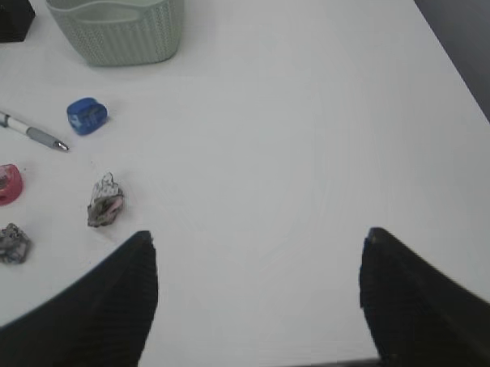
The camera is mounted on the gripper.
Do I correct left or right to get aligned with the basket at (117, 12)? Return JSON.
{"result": "left"}

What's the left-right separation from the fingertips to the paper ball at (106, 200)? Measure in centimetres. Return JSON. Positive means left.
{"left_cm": 13.3}

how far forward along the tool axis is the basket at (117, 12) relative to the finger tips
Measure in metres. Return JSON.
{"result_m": 0.381}

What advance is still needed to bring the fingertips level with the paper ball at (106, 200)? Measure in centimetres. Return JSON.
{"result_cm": 21.9}

